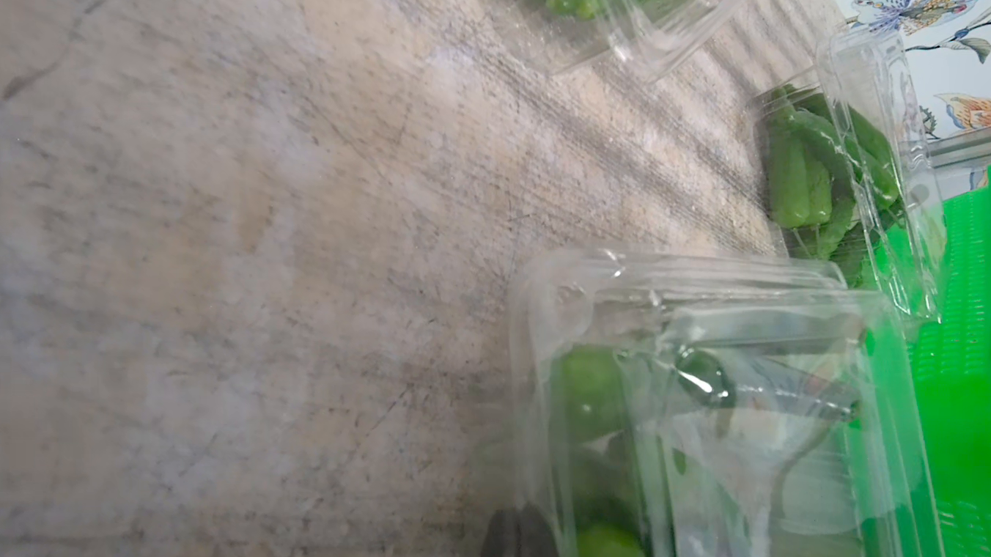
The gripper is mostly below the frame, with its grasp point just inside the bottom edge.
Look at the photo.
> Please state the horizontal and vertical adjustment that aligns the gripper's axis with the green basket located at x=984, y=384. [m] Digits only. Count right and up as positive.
0.256, -0.092
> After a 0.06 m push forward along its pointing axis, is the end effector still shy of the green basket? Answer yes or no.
yes
